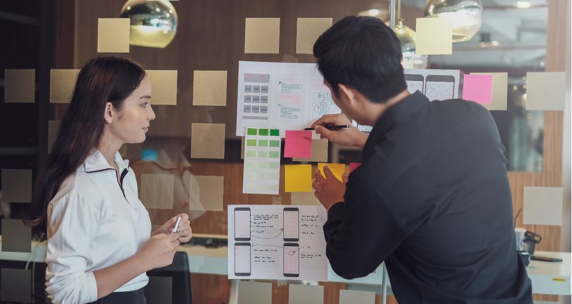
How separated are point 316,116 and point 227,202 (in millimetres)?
473

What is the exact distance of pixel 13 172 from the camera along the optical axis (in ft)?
7.14

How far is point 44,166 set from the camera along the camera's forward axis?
1.59 m

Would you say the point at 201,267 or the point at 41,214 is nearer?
the point at 41,214

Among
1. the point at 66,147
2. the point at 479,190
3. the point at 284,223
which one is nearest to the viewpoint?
the point at 479,190

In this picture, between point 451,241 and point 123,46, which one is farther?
point 123,46

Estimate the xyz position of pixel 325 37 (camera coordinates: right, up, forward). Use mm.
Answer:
(99, 284, 1295)

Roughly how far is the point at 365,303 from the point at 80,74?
4.20 ft

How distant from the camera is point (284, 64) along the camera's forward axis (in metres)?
1.95

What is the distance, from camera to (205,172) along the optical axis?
202 cm

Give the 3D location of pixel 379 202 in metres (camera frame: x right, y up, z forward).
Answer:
(0.21, -0.11, 1.17)

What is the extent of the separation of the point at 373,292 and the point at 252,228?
512 millimetres

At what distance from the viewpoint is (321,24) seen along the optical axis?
1.94m

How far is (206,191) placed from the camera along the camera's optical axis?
2018mm

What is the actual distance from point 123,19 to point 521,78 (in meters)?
1.52

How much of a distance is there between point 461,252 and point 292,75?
0.96 metres

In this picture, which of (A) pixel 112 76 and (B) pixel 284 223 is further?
(B) pixel 284 223

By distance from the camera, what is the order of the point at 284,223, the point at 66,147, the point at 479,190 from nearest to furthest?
the point at 479,190, the point at 66,147, the point at 284,223

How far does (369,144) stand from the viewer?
4.30 ft

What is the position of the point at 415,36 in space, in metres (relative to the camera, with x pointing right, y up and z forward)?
(0.47, 0.42, 1.89)

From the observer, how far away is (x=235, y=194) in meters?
2.00

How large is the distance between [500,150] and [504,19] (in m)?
0.82

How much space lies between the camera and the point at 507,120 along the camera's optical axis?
1887 mm
